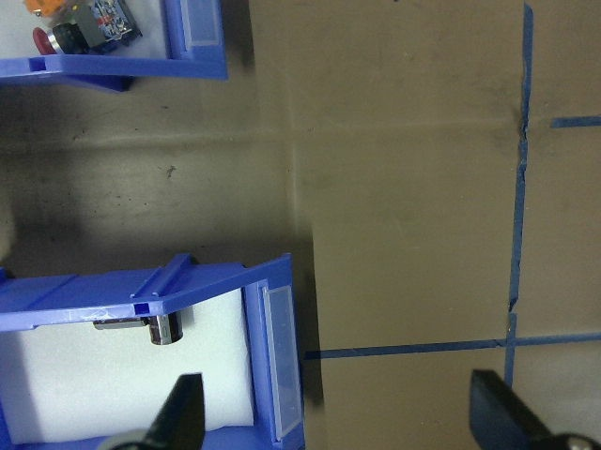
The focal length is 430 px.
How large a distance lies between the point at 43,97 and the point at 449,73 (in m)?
0.398

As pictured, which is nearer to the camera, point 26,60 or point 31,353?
point 26,60

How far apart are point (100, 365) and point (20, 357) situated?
80mm

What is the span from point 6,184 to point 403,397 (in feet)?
1.581

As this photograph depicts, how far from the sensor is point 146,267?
17.92 inches

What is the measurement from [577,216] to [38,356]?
58.0 centimetres

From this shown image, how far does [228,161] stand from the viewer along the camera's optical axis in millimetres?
439

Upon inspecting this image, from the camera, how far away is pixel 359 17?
0.419m

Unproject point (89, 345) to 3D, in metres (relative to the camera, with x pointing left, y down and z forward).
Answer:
(0.216, 0.122, 0.437)

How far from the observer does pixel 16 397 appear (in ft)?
1.454

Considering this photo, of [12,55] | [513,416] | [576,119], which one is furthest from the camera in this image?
[576,119]

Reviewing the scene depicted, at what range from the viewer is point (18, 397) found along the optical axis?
0.443 m

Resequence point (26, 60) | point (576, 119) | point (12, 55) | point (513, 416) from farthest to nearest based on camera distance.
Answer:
point (576, 119) → point (12, 55) → point (26, 60) → point (513, 416)

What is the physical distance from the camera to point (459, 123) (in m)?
0.442

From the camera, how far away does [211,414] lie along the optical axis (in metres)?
0.459

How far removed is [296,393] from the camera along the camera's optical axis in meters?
0.411

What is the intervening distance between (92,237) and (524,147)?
17.96 inches

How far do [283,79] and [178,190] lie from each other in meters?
0.153

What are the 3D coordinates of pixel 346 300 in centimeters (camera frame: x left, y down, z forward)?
(-4.5, 8.3, 47.3)

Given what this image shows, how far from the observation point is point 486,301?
18.93 inches

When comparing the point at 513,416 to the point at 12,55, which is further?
the point at 12,55

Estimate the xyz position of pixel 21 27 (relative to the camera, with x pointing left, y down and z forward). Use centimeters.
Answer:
(24.0, -16.7, 36.6)

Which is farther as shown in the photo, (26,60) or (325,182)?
(325,182)
